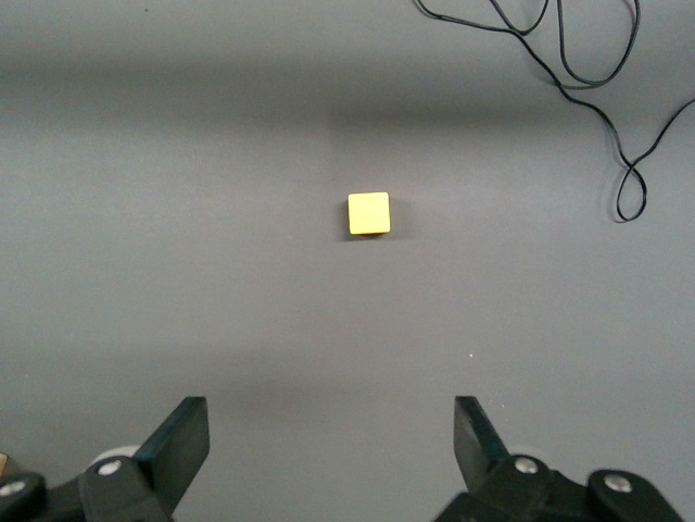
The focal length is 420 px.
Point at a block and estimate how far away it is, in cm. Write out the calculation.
Pixel: (367, 209)
Opposite edges: (369, 193), (369, 234)
Size in pixels = 234 - 193 = 41 px
Actual size ≈ 5.2 cm
Distance from the camera = focal length · actual size / size in pixels = 420 · 5.2 / 41 = 53.3 cm
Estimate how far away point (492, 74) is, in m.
0.564
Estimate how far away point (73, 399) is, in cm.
61.6
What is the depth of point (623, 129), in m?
0.562
